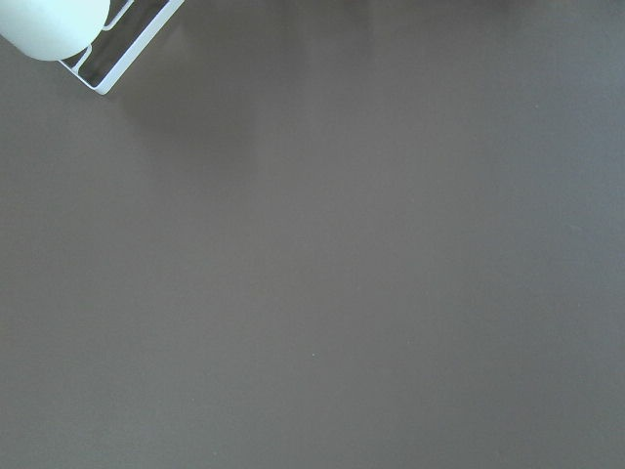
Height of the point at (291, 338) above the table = 0.0 centimeters
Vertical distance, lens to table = 36.0 centimeters
